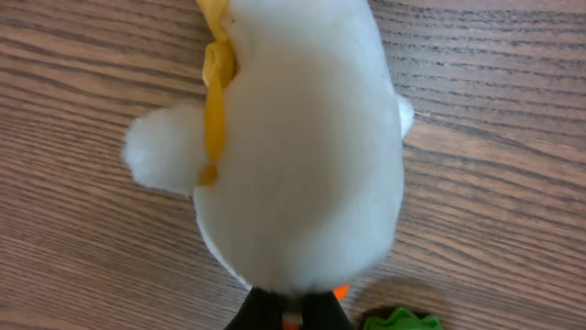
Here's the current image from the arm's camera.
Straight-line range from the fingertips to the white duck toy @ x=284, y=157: 4 cm.
